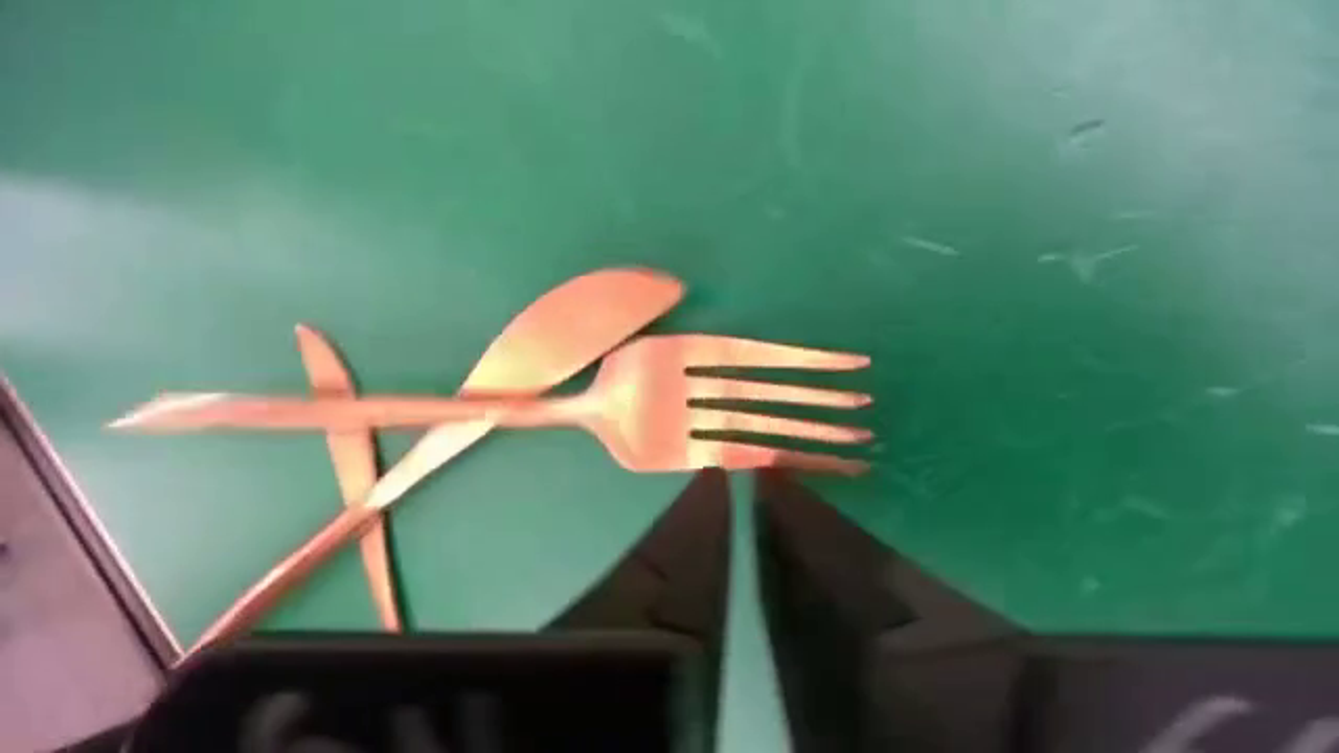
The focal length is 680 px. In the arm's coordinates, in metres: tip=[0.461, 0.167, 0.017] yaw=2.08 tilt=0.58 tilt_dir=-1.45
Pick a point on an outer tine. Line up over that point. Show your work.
Outer tine: at (806, 461)
Spot straight below the gripper: (764, 482)
Gap right in the picture ≈ 0.008 m
Gap up in the picture ≈ 0.006 m
Picture right, in the arm's axes = (cos(yaw), sin(yaw)) = (cos(2.08), sin(2.08)) = (-0.487, 0.873)
Picture up, in the arm's axes = (-sin(yaw), cos(yaw)) = (-0.873, -0.487)
Move = gap right × picture right + gap up × picture up = 0.008 × (-0.487, 0.873) + 0.006 × (-0.873, -0.487) = (-0.009, 0.004) m
New position = tip + move = (0.461, 0.167) + (-0.009, 0.004) = (0.452, 0.171) m
Length of the move = √((-0.009)² + 0.004²) = 0.010 m
Lined up to begin with (within 0.02 m)? 0.010 < 0.02, so yes
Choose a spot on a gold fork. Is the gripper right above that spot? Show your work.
Gold fork: at (691, 402)
Spot straight below the gripper: (764, 482)
Gap right in the picture ≈ -0.013 m
Gap up in the picture ≈ 0.014 m
Picture right, in the arm's axes = (cos(yaw), sin(yaw)) = (cos(2.08), sin(2.08)) = (-0.487, 0.873)
Picture up, in the arm's axes = (-sin(yaw), cos(yaw)) = (-0.873, -0.487)
Move = gap right × picture right + gap up × picture up = -0.013 × (-0.487, 0.873) + 0.014 × (-0.873, -0.487) = (-0.006, -0.018) m
New position = tip + move = (0.461, 0.167) + (-0.006, -0.018) = (0.455, 0.149) m
Length of the move = √((-0.006)² + (-0.018)²) = 0.019 m
Lined up (within 0.02 m)? 0.019 < 0.02, so yes
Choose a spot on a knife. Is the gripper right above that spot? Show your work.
Knife: at (549, 335)
Spot straight below the gripper: (764, 482)
Gap right in the picture ≈ -0.041 m
Gap up in the picture ≈ 0.024 m
Picture right, in the arm's axes = (cos(yaw), sin(yaw)) = (cos(2.08), sin(2.08)) = (-0.487, 0.873)
Picture up, in the arm's axes = (-sin(yaw), cos(yaw)) = (-0.873, -0.487)
Move = gap right × picture right + gap up × picture up = -0.041 × (-0.487, 0.873) + 0.024 × (-0.873, -0.487) = (-0.001, -0.047) m
New position = tip + move = (0.461, 0.167) + (-0.001, -0.047) = (0.460, 0.120) m
Length of the move = √((-0.001)² + (-0.047)²) = 0.047 m
Lined up (within 0.02 m)? 0.047 ≥ 0.02, so no
